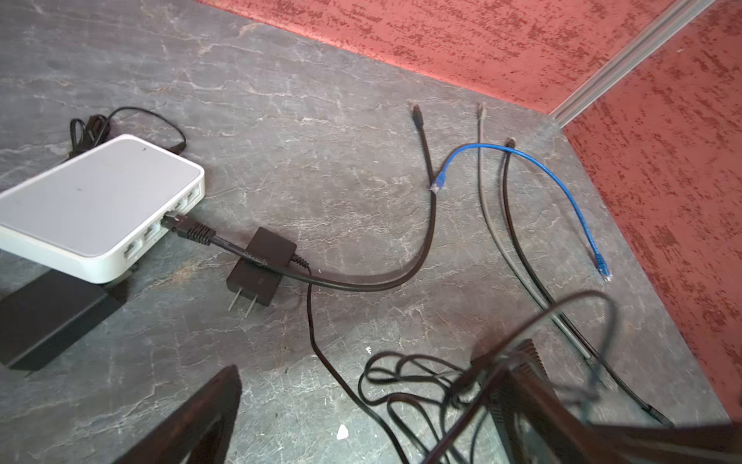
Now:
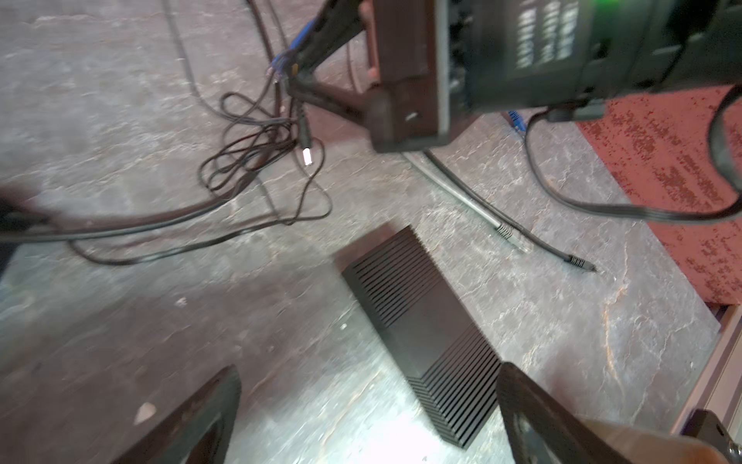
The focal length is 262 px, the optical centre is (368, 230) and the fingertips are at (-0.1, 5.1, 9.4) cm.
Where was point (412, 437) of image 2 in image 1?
out of view
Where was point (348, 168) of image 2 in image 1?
[476, 272]
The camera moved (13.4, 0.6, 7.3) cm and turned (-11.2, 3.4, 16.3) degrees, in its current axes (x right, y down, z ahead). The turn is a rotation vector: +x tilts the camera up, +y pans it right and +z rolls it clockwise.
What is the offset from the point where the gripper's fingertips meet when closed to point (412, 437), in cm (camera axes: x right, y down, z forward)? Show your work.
In image 1: out of view, so can't triangulate
Depth by eye: about 19.1 cm
Right of the camera: about 3.2 cm
Down from the camera: about 14.2 cm
From the fingertips = (right, down, depth) - fingertips = (3.2, 14.2, 19.1) - (-0.1, 5.1, 9.4) = (3.3, 9.1, 9.7) cm
If I closed now, would that point be between the fingertips? no
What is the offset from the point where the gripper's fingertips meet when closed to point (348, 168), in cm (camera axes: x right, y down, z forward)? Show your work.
In image 1: (476, 272)
Lens distortion: small
Corrected for the turn = (476, 272) rotated by (11.2, -3.4, -16.3) degrees = (458, 192)
Disparity in x = 458 - 348 = 110 px
Pixels from centre = 458 - 368 = 90 px
Depth = (focal length * move right - pixels from centre * move ahead) / disparity = (262 * 13.4 - 90 * 7.3) / 110 = (3510.8 - 657) / 110 = 2853.8 / 110 = 25.9 cm
Right of the camera: about -2.0 cm
Down from the camera: about -5.7 cm
From the fingertips = (right, down, depth) - fingertips = (-2.0, -5.7, 25.9) - (-0.1, 5.1, 9.4) = (-1.9, -10.8, 16.5) cm
If I closed now, would that point be between the fingertips? no
